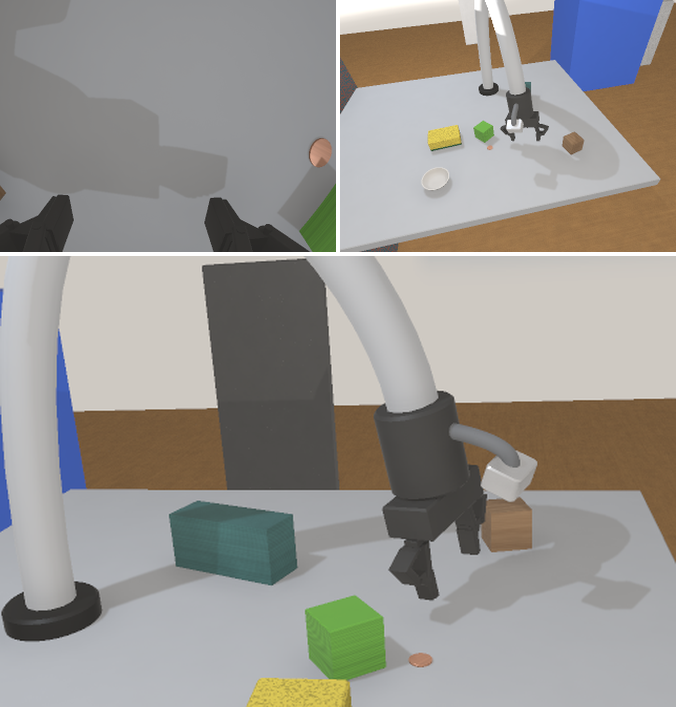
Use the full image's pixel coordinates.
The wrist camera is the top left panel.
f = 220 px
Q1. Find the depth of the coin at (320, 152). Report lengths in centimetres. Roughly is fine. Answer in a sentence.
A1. I'd say 12cm.

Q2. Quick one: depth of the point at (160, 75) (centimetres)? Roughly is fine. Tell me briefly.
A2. Looks like 12cm.

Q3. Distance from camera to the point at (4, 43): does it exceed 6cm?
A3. yes

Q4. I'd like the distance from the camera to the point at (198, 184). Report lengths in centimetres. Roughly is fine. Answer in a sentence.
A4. The camera is 13cm from the point at (198, 184).

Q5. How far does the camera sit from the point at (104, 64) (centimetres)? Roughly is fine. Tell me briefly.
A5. 12cm.

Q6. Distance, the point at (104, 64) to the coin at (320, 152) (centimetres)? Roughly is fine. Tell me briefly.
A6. 14cm or so.

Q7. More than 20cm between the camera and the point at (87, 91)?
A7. no

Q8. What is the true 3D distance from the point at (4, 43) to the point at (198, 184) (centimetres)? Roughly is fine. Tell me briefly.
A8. Around 16cm.

